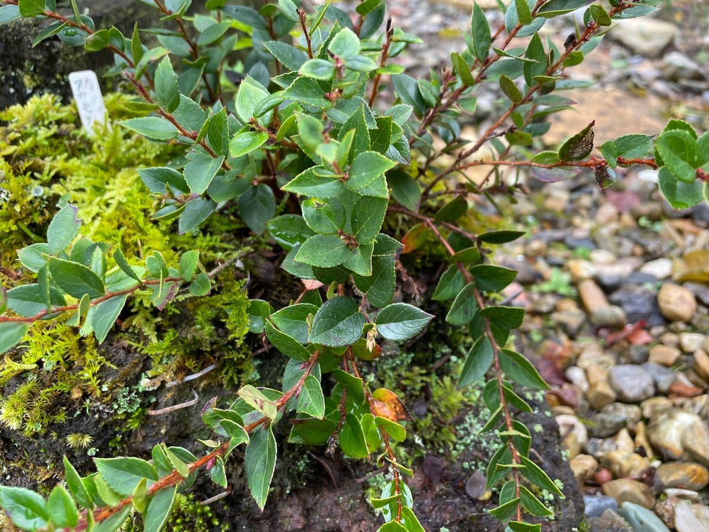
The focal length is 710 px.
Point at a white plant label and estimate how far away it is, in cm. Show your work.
Location: (88, 98)
Edges: (81, 70), (93, 133)
Span in pixels = √((93 − 81)² + (133 − 70)²) = 64 px
Physical span ≈ 3.4 cm
Distance = focal length × physical span / span in pixels = 710 × 3.4 / 64 = 37.7 cm
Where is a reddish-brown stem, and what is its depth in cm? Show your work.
Location: (496, 369)
Edges: (429, 222), (521, 518)
Span in pixels = √((521 − 429)² + (518 − 222)²) = 310 px
Physical span ≈ 13.7 cm
Distance = focal length × physical span / span in pixels = 710 × 13.7 / 310 = 31.4 cm
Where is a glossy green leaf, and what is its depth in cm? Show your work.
Location: (260, 463)
Edges: (259, 507), (262, 428)
Span in pixels = √((262 − 259)² + (507 − 428)²) = 79 px
Physical span ≈ 2.8 cm
Distance = focal length × physical span / span in pixels = 710 × 2.8 / 79 = 25.2 cm
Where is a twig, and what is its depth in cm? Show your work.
Location: (175, 406)
Edges: (148, 415), (198, 398)
Span in pixels = √((198 − 148)² + (415 − 398)²) = 53 px
Physical span ≈ 2.3 cm
Distance = focal length × physical span / span in pixels = 710 × 2.3 / 53 = 30.8 cm
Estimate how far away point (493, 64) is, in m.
0.33
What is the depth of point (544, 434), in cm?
35.5
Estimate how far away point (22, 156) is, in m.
0.37
